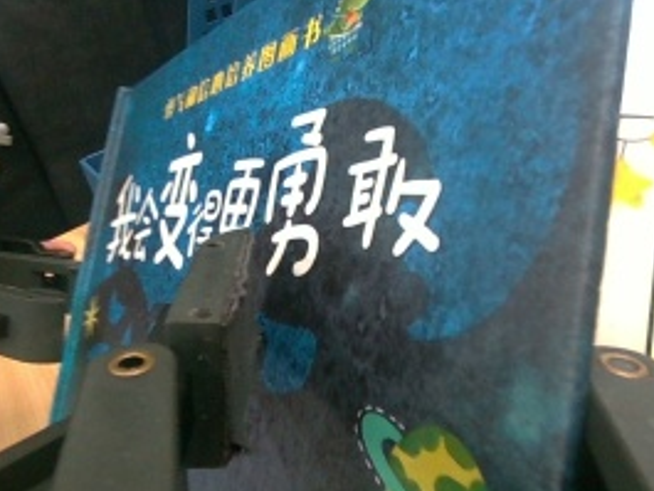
depth of pixel (x=322, y=247) ... 4 inches
camera-to-pixel (x=445, y=166) distance ... 3 inches
lens-to-pixel (x=472, y=6) distance ... 3 inches
